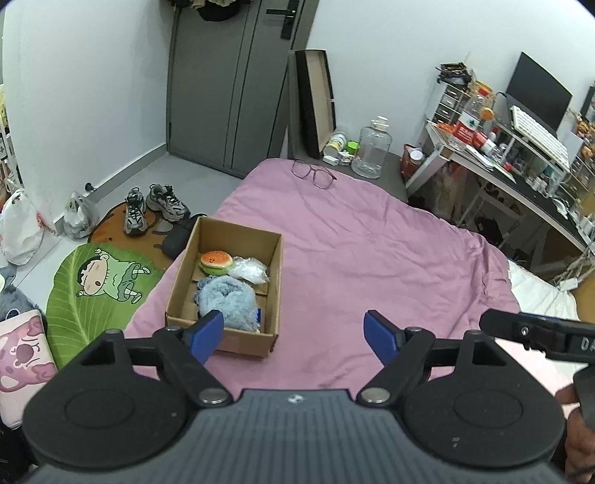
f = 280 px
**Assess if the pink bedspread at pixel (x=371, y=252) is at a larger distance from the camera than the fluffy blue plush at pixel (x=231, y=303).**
Yep

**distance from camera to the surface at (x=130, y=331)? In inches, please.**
The depth is 15.0 inches.

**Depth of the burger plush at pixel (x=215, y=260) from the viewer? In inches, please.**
18.4 inches, roughly.

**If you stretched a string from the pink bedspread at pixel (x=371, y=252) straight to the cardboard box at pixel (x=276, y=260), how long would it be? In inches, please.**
Roughly 10.5 inches.

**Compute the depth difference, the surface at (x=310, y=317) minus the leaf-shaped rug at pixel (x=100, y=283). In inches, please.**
Roughly -15.5 inches.

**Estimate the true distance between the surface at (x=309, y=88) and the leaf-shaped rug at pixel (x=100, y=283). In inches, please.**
Just about 41.4 inches.

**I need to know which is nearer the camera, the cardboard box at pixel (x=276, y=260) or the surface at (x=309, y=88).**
The cardboard box at pixel (x=276, y=260), it seems.

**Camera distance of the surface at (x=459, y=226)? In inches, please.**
Approximately 44.7 inches.

